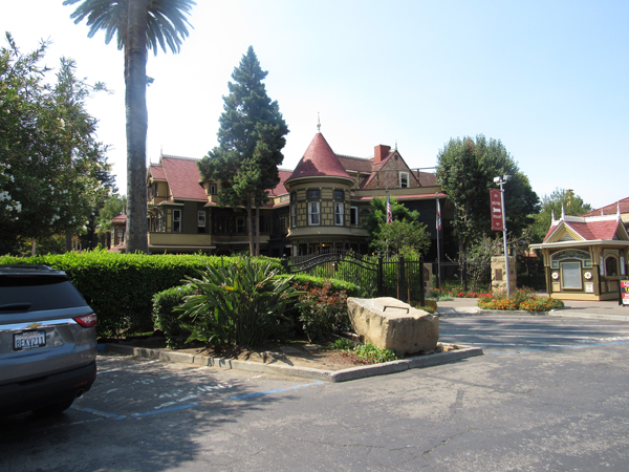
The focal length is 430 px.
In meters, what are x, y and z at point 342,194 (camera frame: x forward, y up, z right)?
(34.28, 3.28, 2.20)

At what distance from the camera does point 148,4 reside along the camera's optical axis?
16.1m

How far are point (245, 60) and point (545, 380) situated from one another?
109 ft

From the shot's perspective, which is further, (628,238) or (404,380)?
(628,238)

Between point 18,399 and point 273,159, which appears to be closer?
point 18,399

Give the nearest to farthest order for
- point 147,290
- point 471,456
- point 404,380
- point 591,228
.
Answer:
point 471,456, point 404,380, point 147,290, point 591,228

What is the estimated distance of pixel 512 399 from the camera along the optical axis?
5.74m

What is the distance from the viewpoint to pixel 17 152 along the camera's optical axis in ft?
42.4

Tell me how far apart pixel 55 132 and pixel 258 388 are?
12720mm

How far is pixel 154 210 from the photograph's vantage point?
128ft

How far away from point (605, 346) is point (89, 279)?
1155 centimetres

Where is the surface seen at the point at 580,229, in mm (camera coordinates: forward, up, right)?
(22812, 359, 14016)

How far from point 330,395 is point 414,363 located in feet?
7.67

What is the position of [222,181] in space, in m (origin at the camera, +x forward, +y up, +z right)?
(34.31, 4.28, -7.28)

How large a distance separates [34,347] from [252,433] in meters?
2.39

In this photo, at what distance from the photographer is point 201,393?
6105mm

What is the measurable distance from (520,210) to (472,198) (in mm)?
5620

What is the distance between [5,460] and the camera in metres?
3.99

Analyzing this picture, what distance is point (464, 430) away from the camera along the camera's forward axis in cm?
461

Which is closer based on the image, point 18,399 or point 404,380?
point 18,399

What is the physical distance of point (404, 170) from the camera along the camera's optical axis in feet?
135

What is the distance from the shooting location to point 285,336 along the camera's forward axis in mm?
8977

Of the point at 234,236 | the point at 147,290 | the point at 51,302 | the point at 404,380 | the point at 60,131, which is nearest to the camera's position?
the point at 51,302
